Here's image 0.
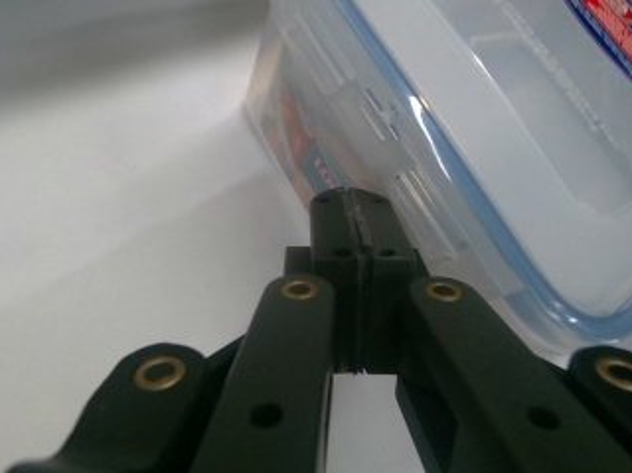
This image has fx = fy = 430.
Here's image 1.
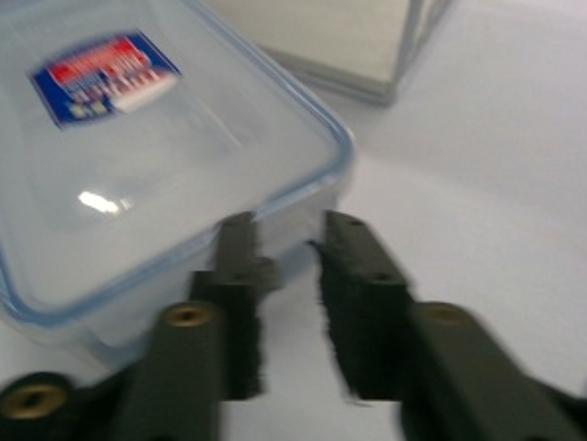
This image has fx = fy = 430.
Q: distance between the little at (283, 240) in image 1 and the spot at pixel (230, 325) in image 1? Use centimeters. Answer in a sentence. The actual distance between the little at (283, 240) in image 1 and the spot at pixel (230, 325) in image 1 is close to 6.5 centimetres.
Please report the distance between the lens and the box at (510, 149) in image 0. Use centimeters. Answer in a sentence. Relative to the camera, the box at (510, 149) in image 0 sits at a depth of 19.7 centimetres.
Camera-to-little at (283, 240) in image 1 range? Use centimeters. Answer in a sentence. The little at (283, 240) in image 1 is at a depth of 14.0 centimetres.
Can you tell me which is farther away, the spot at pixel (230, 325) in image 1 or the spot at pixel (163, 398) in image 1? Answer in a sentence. Checking the spot at pixel (230, 325) in image 1 against the spot at pixel (163, 398) in image 1, the farther from the camera turns out to be the spot at pixel (230, 325) in image 1.
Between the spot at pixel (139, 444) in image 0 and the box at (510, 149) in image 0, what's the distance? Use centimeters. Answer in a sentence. The direct distance between the spot at pixel (139, 444) in image 0 and the box at (510, 149) in image 0 works out to 19.6 centimetres.
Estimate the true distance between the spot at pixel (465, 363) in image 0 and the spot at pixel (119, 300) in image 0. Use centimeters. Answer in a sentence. The spot at pixel (465, 363) in image 0 and the spot at pixel (119, 300) in image 0 are 9.0 centimetres apart.
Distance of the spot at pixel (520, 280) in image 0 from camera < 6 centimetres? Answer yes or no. no
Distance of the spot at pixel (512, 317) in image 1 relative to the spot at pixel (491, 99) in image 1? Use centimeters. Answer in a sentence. From the spot at pixel (491, 99) in image 1 to the spot at pixel (512, 317) in image 1 it is 13.8 centimetres.
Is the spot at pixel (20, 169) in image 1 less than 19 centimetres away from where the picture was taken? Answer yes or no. yes
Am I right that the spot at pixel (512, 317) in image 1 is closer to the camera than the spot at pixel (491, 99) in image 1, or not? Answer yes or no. yes
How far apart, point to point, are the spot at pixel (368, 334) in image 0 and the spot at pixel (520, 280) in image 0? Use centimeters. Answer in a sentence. From the spot at pixel (368, 334) in image 0 to the spot at pixel (520, 280) in image 0 it is 3.4 centimetres.
